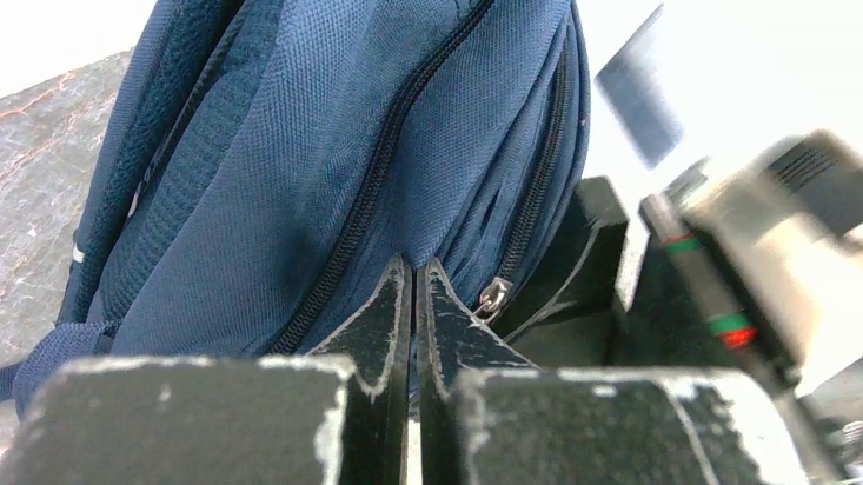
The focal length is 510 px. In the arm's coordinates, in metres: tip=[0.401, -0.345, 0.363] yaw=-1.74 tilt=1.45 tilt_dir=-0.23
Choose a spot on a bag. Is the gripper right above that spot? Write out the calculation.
Bag: pixel (346, 131)
Where the gripper would land: (415, 267)
Offset right in the picture: about -0.030 m
Offset up in the picture: about 0.021 m
Picture right, in the arm's axes = (cos(yaw), sin(yaw)) = (cos(-1.74), sin(-1.74)) = (-0.168, -0.986)
Picture up, in the arm's axes = (-sin(yaw), cos(yaw)) = (0.986, -0.168)
Move = offset right * picture right + offset up * picture up = -0.030 * (-0.168, -0.986) + 0.021 * (0.986, -0.168) = (0.026, 0.026) m
New position = tip + move = (0.401, -0.345) + (0.026, 0.026) = (0.427, -0.319) m
Length of the move = sqrt(0.026^2 + 0.026^2) = 0.037 m
Lined up (within 0.02 m)? 0.037 >= 0.02, so no
